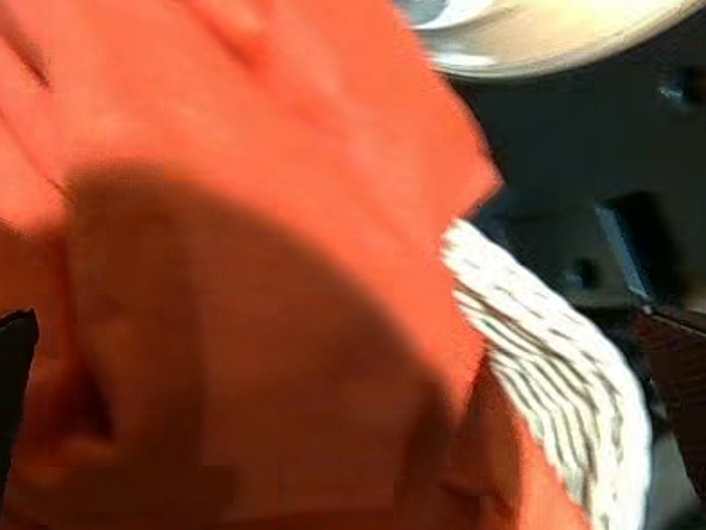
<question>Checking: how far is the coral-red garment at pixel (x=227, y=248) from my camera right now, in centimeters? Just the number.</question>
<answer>10.4</answer>
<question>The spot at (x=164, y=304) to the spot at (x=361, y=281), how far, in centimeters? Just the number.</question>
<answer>3.1</answer>
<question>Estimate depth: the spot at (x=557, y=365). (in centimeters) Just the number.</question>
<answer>22.0</answer>
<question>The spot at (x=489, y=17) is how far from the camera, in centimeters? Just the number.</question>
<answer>19.7</answer>
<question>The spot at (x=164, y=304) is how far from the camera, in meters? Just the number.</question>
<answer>0.106</answer>
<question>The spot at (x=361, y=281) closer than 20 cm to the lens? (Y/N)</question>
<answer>Y</answer>
